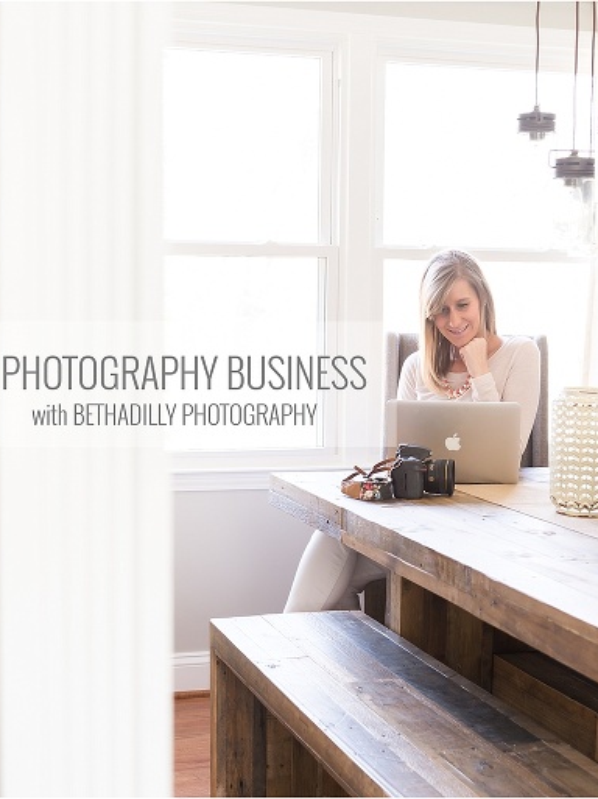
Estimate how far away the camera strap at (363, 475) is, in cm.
291.2
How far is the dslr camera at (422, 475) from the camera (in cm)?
304.5
